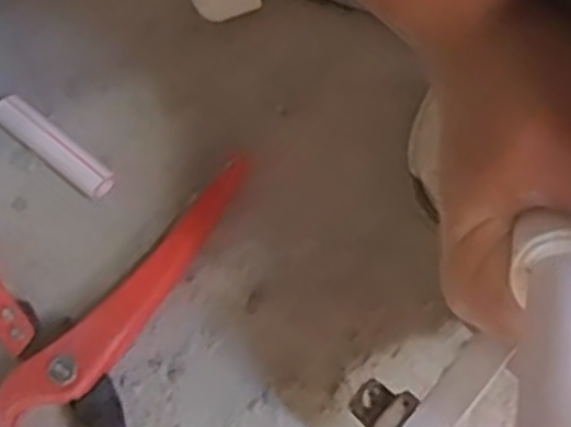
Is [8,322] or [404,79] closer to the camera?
[8,322]

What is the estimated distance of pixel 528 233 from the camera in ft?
0.724

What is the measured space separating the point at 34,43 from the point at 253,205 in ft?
0.631

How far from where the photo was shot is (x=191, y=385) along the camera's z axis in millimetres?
505

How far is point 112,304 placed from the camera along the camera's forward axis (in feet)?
1.652

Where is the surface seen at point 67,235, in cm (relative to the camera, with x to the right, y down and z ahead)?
(-13.1, 1.3, 54.0)

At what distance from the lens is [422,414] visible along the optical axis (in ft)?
1.299

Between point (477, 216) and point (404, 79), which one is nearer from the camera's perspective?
point (477, 216)

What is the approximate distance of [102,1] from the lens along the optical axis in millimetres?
597

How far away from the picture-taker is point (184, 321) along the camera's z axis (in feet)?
1.698

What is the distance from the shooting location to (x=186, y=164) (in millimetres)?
545

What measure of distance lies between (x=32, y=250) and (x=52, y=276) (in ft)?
0.070

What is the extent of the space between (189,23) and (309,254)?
178mm

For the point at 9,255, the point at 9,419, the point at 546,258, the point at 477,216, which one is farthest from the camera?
the point at 9,255

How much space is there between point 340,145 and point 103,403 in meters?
0.208

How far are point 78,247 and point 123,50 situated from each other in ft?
0.451

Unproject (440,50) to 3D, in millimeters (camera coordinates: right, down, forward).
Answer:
(46, -49, 256)

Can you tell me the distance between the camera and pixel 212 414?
499mm

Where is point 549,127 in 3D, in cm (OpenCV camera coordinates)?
(6.7, -2.2, 21.4)

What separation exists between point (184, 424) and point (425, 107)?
233 mm

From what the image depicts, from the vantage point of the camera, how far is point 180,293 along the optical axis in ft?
1.710

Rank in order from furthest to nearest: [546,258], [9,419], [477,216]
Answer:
[9,419] > [477,216] > [546,258]

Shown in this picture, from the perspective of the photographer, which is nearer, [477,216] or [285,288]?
[477,216]
